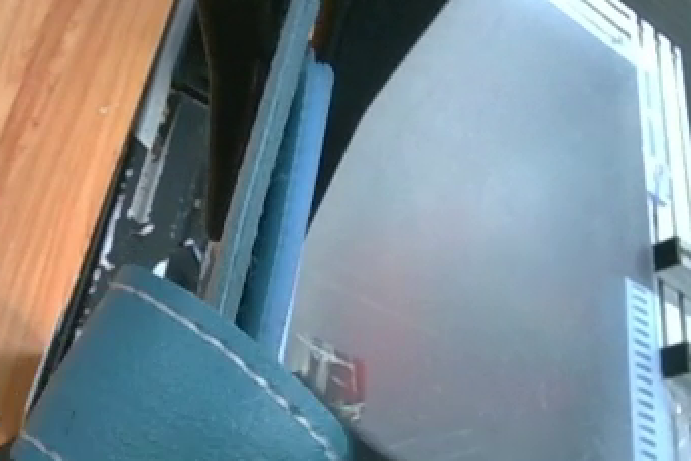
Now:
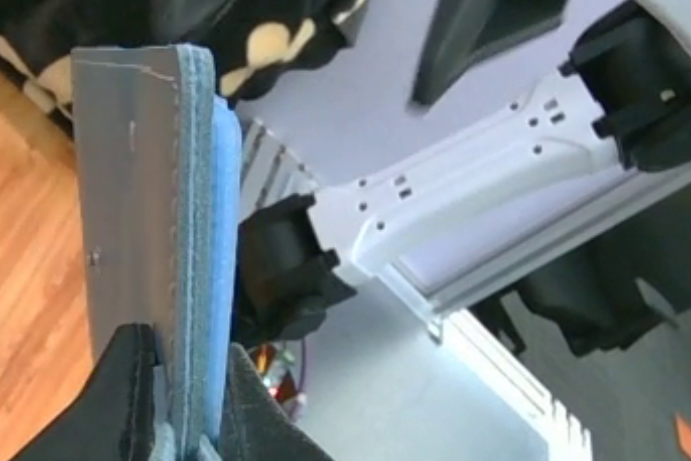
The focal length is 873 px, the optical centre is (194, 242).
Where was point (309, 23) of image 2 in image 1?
out of view
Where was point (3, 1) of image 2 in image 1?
out of view
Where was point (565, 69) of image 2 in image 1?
out of view
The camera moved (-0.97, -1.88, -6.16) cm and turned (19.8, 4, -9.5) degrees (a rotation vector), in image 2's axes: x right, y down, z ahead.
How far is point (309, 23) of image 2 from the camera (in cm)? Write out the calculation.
In image 1: out of view, so can't triangulate
Estimated depth ≈ 74.3 cm
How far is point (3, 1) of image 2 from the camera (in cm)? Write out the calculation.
In image 1: out of view, so can't triangulate
Estimated depth ≈ 66.1 cm
